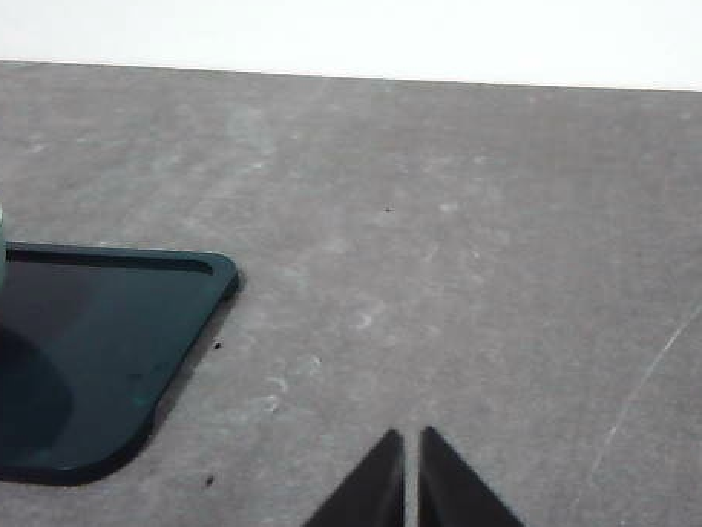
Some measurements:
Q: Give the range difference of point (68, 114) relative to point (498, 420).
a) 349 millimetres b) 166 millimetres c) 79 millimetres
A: a
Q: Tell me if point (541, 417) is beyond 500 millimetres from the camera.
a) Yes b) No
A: b
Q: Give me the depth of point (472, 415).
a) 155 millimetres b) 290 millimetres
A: b
